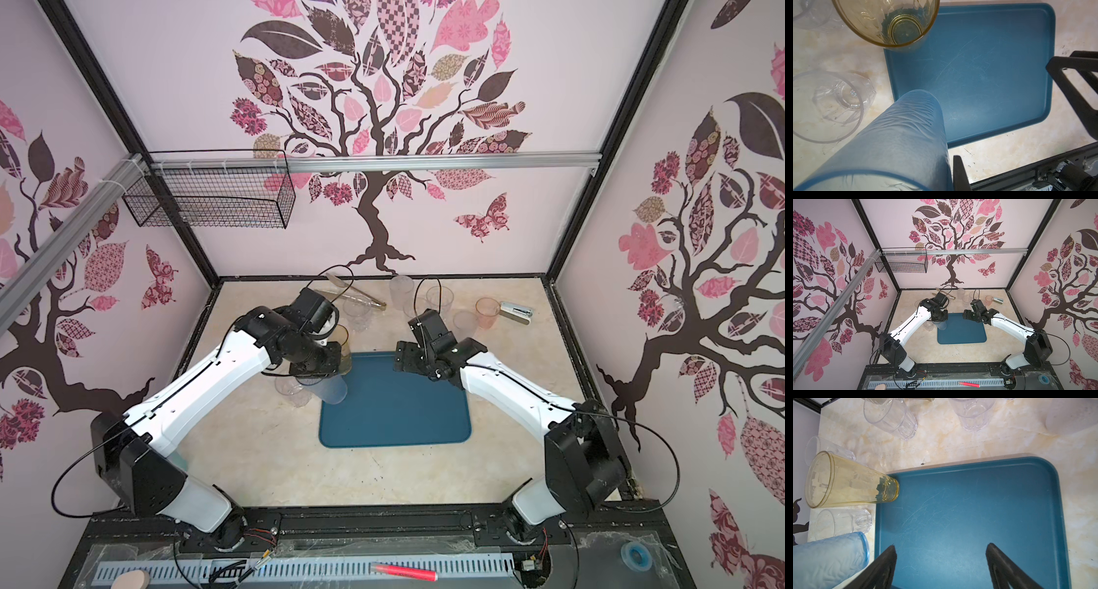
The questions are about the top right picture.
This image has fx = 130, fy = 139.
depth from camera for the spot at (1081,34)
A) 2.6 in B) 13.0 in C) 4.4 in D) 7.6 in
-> B
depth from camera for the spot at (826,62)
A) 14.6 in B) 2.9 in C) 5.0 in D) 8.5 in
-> D
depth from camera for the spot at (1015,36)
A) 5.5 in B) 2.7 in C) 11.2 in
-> C
